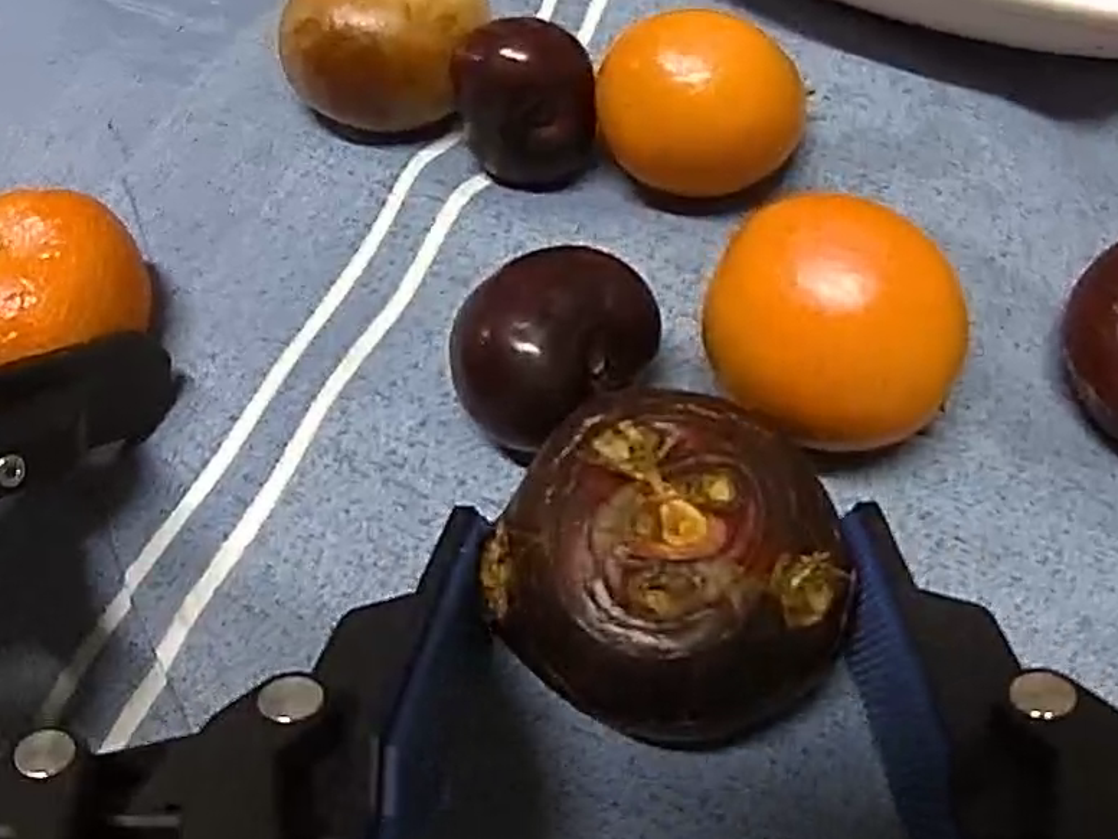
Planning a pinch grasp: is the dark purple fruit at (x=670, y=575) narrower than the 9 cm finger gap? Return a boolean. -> true
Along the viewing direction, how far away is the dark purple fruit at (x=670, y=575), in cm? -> 9.8 cm
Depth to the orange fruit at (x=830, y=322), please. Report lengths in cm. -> 11.6 cm
